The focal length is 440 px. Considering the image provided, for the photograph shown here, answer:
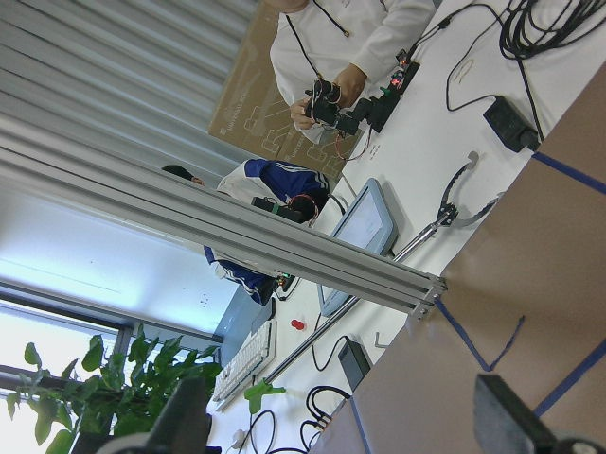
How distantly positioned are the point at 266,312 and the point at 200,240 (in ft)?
3.04

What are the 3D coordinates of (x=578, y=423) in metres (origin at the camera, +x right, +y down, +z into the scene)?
(0.260, 0.187, 0.416)

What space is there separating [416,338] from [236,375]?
0.89 m

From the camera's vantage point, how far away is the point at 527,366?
18.95 inches

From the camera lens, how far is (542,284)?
50.0 centimetres

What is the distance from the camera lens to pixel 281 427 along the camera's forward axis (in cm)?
108.4

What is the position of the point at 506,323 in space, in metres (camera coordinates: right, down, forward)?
(0.240, 0.115, 0.525)

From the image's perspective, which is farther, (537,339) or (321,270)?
(321,270)

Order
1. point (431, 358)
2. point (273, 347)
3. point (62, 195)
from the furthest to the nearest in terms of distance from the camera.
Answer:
point (273, 347), point (431, 358), point (62, 195)

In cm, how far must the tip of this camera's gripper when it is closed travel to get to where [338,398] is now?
76.0

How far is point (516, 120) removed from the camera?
2.272 ft

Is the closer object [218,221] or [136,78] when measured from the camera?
[218,221]

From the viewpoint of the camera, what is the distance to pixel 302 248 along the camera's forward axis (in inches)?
21.75

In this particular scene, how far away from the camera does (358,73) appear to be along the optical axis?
4.244 feet

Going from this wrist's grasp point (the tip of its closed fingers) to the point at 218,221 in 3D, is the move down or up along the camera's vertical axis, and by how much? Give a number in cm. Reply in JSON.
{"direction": "up", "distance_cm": 6.4}

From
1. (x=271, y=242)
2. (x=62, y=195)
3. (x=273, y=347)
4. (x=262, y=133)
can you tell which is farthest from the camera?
(x=262, y=133)

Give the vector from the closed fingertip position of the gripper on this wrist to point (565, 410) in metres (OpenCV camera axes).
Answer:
(0.244, 0.122, 0.270)

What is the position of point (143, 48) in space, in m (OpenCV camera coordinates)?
(-1.108, -1.225, 3.017)

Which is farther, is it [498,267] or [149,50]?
[149,50]

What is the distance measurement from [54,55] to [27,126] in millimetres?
3077

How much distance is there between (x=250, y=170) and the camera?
1594 mm

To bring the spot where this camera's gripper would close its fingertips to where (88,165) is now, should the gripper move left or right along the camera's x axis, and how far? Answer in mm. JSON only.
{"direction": "left", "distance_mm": 237}

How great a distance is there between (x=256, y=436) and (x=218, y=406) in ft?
1.21

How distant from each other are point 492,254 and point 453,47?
0.61 metres

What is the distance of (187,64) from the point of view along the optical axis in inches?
122.60

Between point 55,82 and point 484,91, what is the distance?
10.164 ft

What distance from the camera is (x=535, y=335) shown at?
486mm
